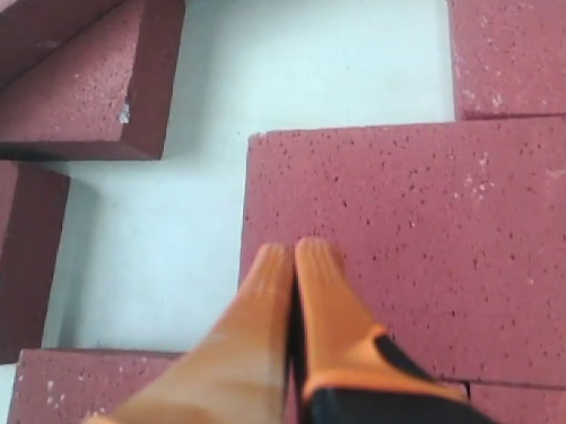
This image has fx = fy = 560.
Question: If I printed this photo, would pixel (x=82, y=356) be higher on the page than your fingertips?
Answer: no

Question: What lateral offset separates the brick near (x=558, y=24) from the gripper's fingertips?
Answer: 13.3 centimetres right

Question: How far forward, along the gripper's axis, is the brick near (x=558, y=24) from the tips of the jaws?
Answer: 18.4 centimetres

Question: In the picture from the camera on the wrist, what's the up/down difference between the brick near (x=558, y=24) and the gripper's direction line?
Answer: 2.5 centimetres up

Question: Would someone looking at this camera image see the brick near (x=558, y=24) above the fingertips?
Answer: yes

